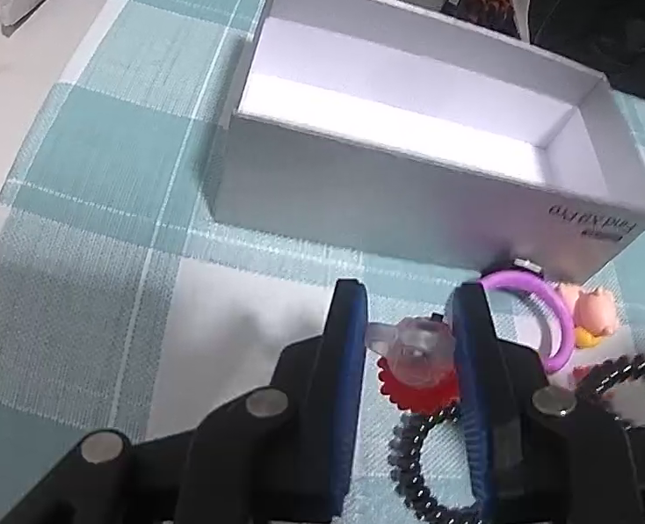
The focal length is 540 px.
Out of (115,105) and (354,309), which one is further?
(115,105)

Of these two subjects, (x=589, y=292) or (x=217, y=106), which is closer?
(x=589, y=292)

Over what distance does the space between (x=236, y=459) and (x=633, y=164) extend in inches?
8.97

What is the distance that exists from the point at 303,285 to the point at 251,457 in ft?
0.47

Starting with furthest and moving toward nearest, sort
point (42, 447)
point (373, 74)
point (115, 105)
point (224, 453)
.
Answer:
point (373, 74)
point (115, 105)
point (42, 447)
point (224, 453)

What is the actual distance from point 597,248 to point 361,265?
107 mm

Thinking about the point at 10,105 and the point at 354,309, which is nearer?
the point at 354,309

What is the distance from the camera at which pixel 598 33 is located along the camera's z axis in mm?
494

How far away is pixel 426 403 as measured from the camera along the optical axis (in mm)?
127

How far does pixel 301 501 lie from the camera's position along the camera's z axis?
72 millimetres

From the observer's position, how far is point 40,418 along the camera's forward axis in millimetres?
163

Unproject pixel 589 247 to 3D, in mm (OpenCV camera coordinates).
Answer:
(118, -4, 221)

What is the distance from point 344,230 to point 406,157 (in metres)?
0.05

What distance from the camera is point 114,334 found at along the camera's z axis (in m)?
0.19

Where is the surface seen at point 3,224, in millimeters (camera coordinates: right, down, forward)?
(-129, -9, 191)

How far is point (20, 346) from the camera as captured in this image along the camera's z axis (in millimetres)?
173

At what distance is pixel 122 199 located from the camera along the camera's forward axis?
0.21 meters

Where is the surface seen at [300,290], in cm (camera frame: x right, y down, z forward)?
(-0.9, 1.2, 21.7)

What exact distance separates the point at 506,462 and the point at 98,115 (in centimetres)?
22.4

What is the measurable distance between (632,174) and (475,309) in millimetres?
169

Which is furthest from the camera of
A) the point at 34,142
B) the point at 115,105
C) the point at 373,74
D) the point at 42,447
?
the point at 373,74

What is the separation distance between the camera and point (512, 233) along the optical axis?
0.702 feet

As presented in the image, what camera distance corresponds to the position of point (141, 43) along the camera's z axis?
0.846ft
